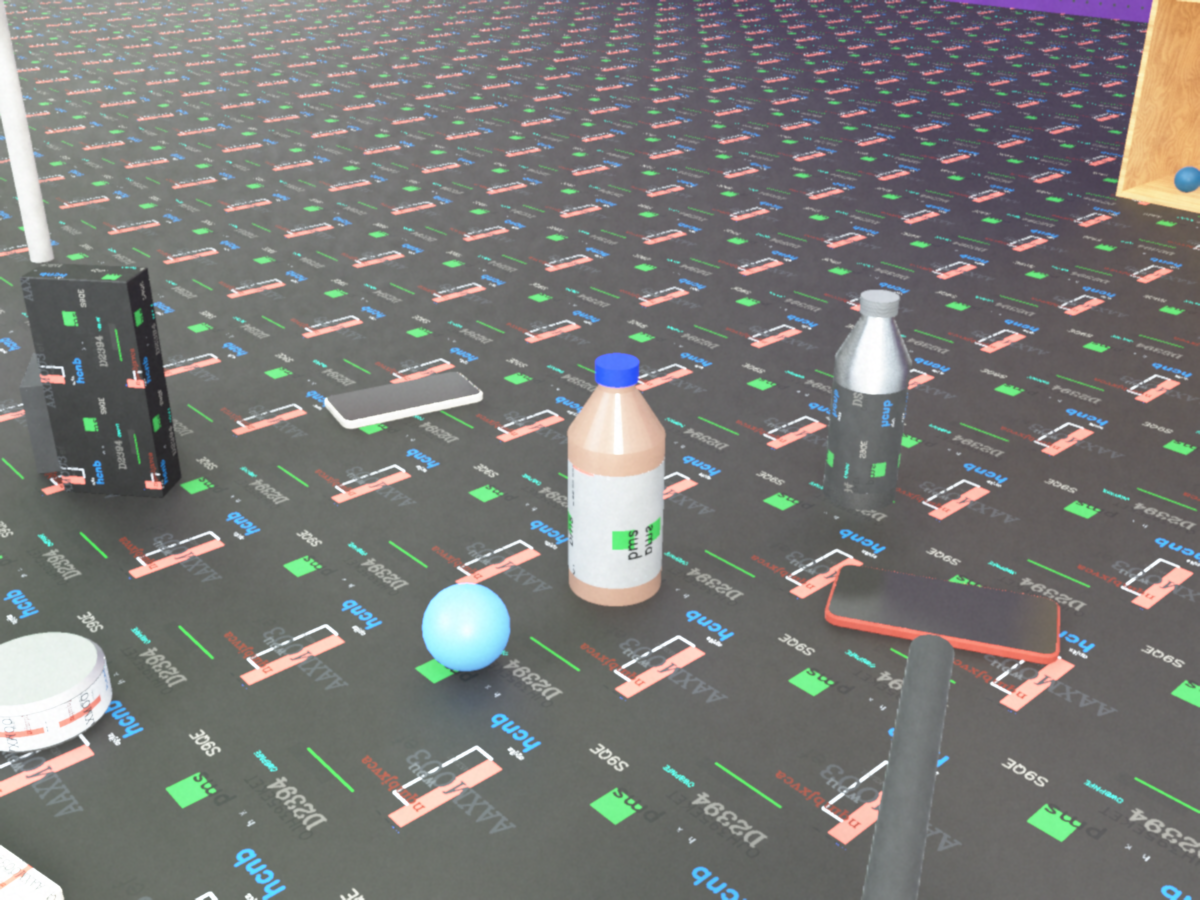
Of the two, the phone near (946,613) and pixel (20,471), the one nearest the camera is the phone near (946,613).
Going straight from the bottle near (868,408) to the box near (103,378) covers 615 mm.
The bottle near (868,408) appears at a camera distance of 997 mm.
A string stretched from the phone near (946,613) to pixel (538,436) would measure 429 mm.
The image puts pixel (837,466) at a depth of 1033 mm.
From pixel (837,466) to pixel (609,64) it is 2203 mm.
